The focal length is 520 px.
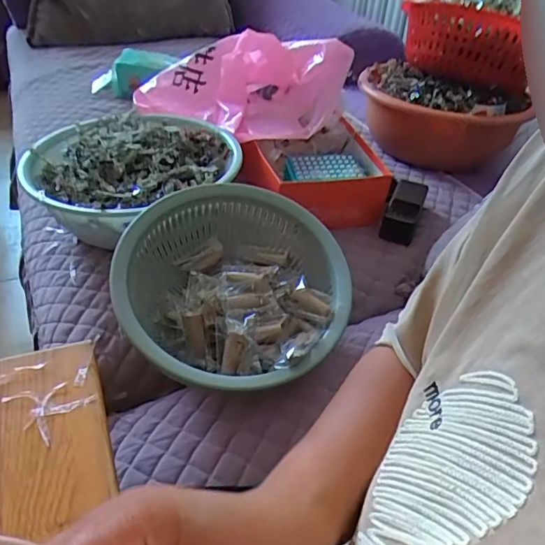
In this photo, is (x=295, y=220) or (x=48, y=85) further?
(x=48, y=85)

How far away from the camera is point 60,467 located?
0.435 metres

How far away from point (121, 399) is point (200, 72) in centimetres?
59.8

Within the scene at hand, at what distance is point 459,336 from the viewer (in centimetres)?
27.1

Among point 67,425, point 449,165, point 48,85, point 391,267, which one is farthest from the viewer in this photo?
point 48,85

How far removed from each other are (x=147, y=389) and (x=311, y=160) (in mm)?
458

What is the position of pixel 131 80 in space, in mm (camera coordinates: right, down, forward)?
(-314, -426, 1162)

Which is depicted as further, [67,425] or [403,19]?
[403,19]

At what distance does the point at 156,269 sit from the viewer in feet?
2.226

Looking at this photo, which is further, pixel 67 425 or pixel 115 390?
pixel 115 390

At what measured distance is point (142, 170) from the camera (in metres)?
0.803

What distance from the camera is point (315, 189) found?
79.5 centimetres

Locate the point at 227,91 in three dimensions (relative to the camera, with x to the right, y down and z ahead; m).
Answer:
(-0.081, -0.328, 0.946)

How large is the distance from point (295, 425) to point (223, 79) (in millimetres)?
627

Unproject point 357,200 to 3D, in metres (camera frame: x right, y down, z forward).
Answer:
(0.133, -0.112, 0.820)

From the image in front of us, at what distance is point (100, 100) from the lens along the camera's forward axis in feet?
3.858

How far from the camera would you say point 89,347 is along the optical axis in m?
0.533

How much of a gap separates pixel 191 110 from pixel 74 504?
72.0cm

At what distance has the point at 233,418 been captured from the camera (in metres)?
0.594

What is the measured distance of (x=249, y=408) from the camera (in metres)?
0.602

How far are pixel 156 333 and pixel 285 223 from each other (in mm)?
223

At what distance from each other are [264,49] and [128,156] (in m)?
0.323

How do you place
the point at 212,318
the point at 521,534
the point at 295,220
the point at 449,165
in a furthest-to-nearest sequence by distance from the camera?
the point at 449,165, the point at 295,220, the point at 212,318, the point at 521,534
